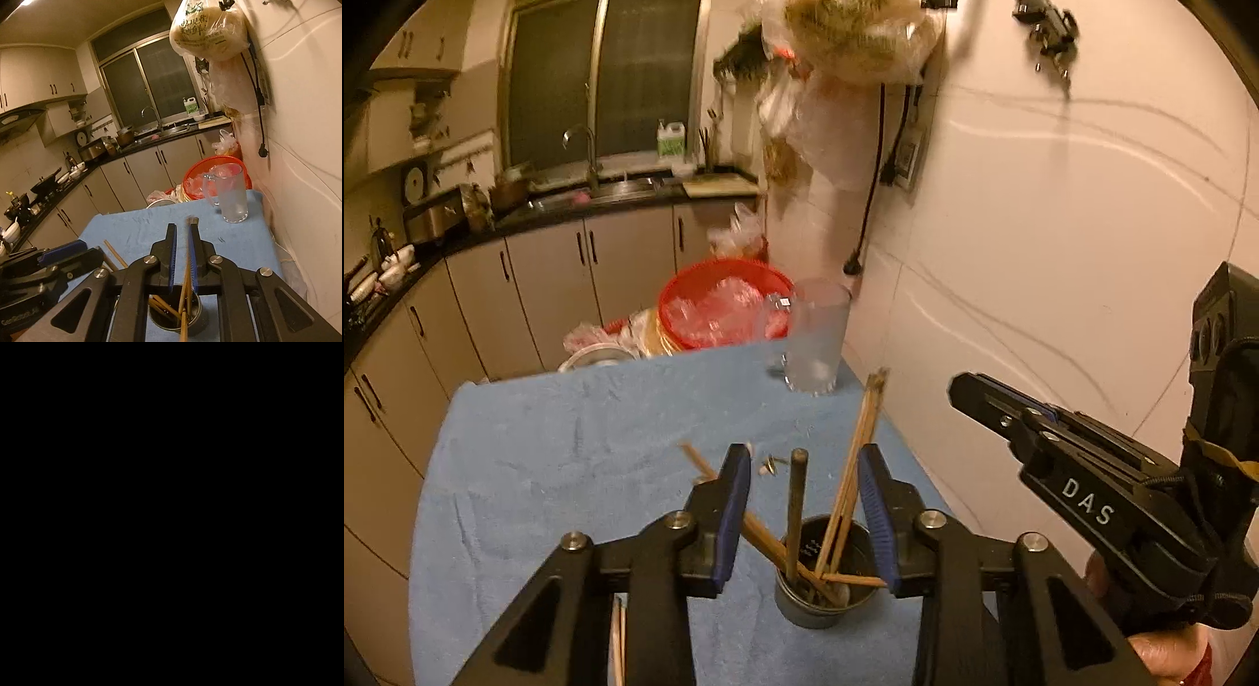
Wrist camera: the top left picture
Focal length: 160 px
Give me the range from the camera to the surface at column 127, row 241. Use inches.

~19.2 in

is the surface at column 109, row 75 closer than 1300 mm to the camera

no

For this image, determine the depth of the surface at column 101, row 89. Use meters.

~1.867 m

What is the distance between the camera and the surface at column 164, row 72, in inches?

~70.1 in

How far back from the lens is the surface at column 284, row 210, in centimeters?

~45.6 cm

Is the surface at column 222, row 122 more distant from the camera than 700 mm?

yes

